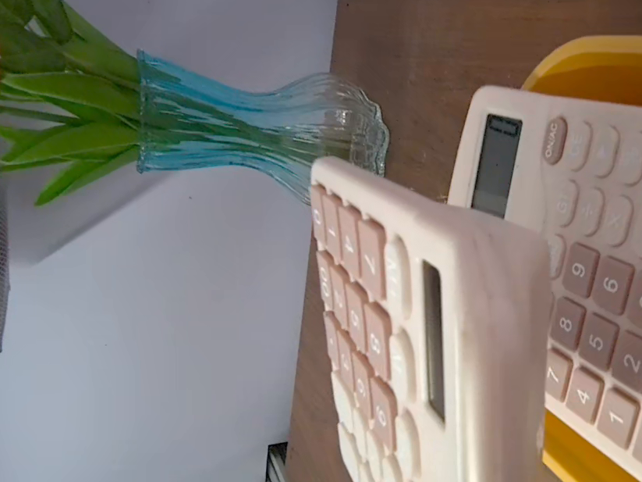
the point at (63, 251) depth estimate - 70 centimetres
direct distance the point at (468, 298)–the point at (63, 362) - 75 centimetres
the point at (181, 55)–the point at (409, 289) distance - 60 centimetres
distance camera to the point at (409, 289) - 10 centimetres
